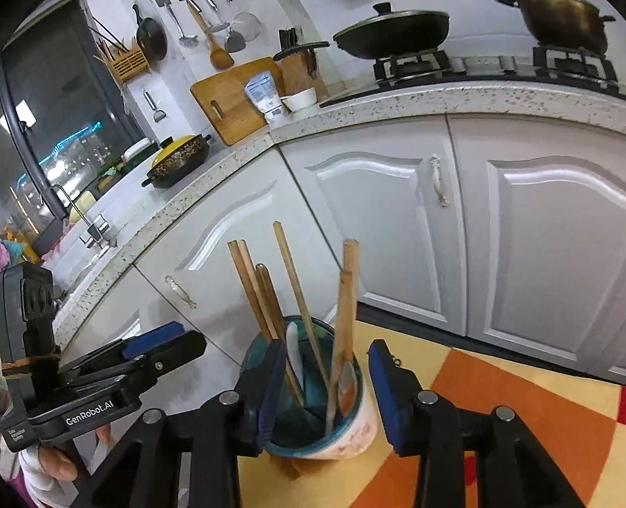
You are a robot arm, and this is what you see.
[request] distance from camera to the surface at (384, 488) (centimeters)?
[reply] 18.8cm
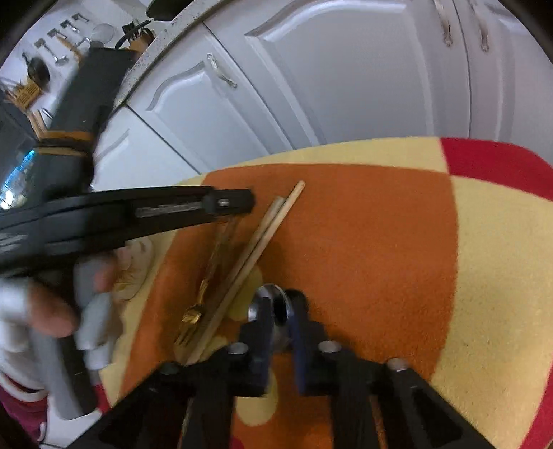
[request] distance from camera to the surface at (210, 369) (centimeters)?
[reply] 6.4cm
